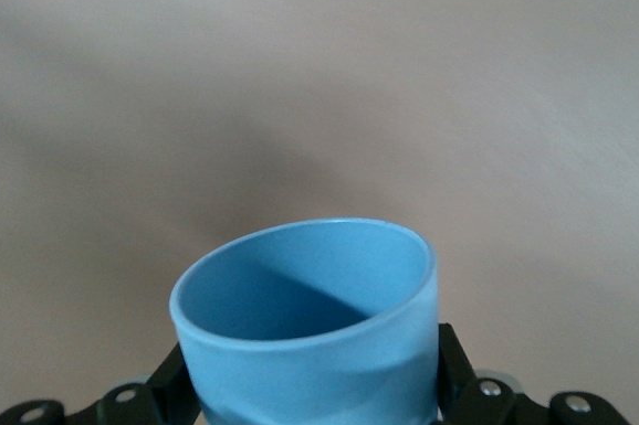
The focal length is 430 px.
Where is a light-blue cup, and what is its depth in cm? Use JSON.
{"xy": [307, 321], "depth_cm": 17.0}
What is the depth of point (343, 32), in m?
0.32
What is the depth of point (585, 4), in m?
0.29
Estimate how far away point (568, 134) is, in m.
0.30
